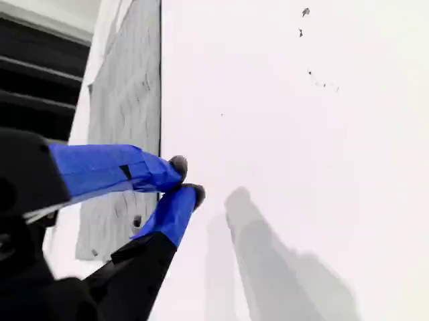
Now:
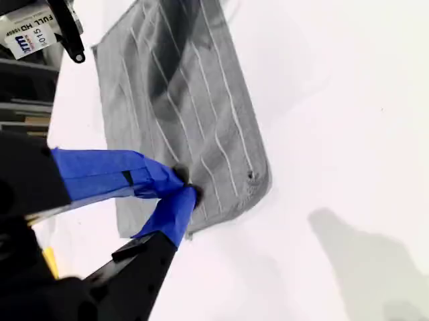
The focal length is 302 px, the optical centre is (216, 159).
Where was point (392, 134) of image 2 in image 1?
[225, 137]
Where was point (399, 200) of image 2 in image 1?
[225, 204]
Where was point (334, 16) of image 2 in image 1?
[203, 35]
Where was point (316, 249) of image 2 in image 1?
[177, 263]
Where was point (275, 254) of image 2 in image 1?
hidden
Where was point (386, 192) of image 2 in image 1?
[219, 197]
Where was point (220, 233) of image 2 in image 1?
hidden
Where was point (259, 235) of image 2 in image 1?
hidden
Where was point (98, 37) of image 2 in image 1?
[94, 77]
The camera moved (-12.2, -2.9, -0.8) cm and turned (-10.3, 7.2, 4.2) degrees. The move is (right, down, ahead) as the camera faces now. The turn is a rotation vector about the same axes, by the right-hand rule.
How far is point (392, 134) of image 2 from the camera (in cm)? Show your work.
In image 1: (225, 137)
Lens distortion: small
Corrected for the turn = (225, 137) rotated by (10.3, -7.2, -4.2) degrees = (183, 82)
Shift in x = 183 − 392 = -209 px
Pixels from centre = 183 − 216 = -33 px
Depth = (focal length × move right − pixels from centre × move ahead) / shift = (302 × (-12.2) − (-33) × (-0.8)) / (-209) = (-3684.4 − 26.4) / (-209) = -3710.8 / (-209) = 17.8 cm
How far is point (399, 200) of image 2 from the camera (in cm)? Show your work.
In image 1: (225, 204)
Lens distortion: small
Corrected for the turn = (225, 204) rotated by (10.3, -7.2, -4.2) degrees = (188, 150)
Shift in x = 188 − 399 = -211 px
Pixels from centre = 188 − 216 = -28 px
Depth = (focal length × move right − pixels from centre × move ahead) / shift = (302 × (-12.2) − (-28) × (-0.8)) / (-211) = (-3684.4 − 22.4) / (-211) = -3706.8 / (-211) = 17.6 cm
